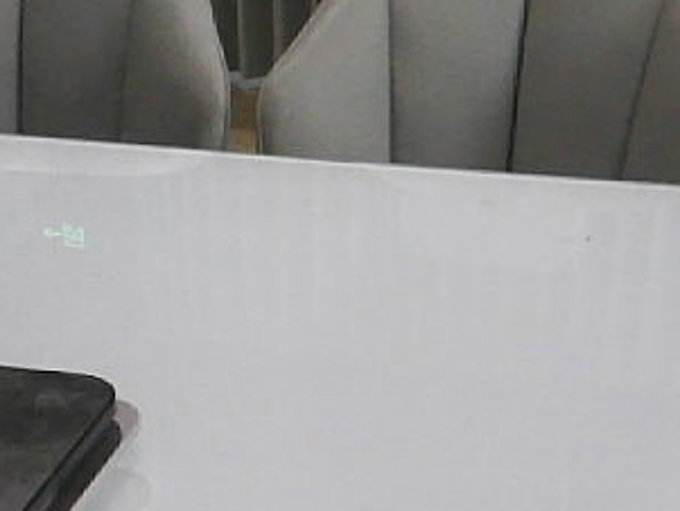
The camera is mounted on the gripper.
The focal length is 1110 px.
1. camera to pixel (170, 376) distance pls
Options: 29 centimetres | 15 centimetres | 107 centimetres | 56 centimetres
56 centimetres
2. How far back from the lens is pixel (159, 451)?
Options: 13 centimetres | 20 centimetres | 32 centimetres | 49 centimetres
49 centimetres
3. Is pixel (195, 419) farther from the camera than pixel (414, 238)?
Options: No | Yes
No
